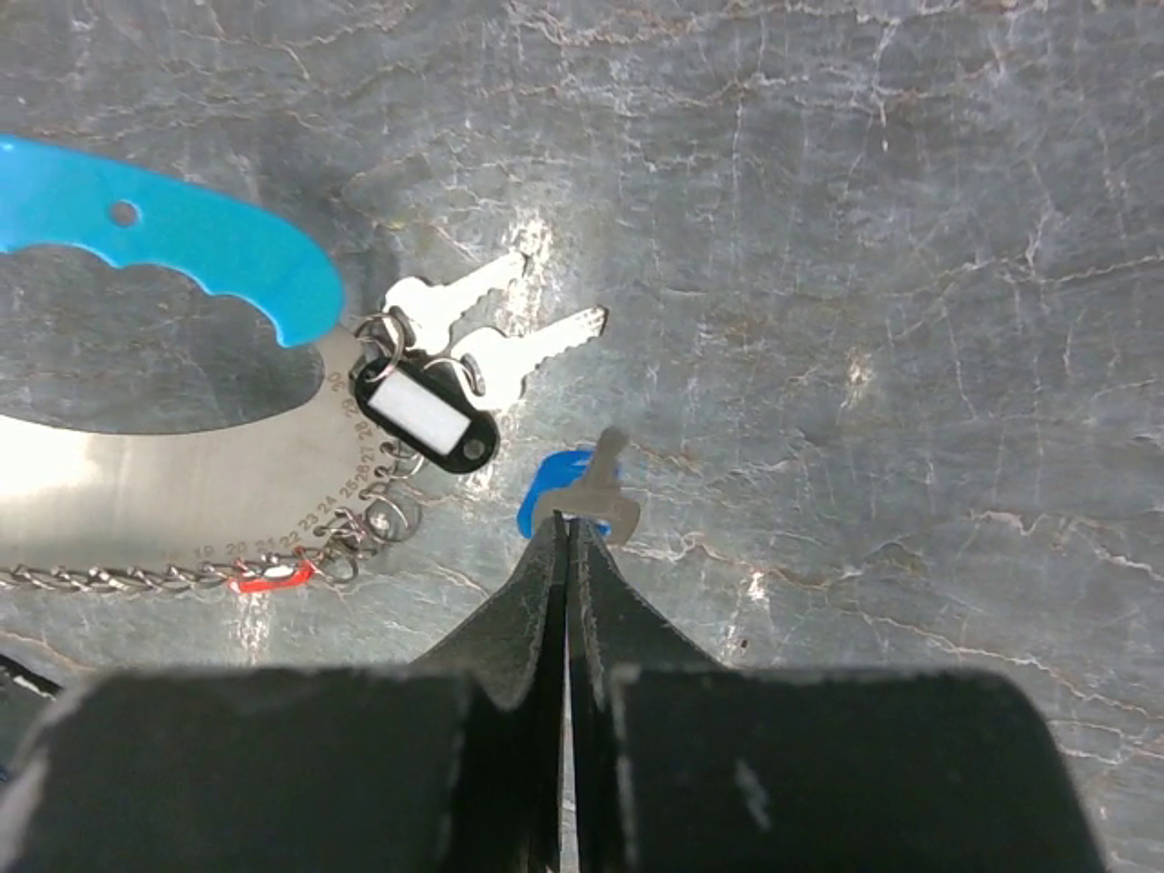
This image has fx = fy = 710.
Prompt: I'm curious how long the black-tagged key is. (in mm)
Response: 49 mm

Prompt: Tell me if the black-tagged key would slide into a 50 mm opening without touching the sides.
Response: Yep

Prompt: The blue tag located at (564, 468) is how far from the camera? (in mm)
Response: 225 mm

Prompt: In the actual world, the blue tag located at (564, 468) is how far from the black-tagged key located at (422, 408)? (in mm)
Response: 48 mm

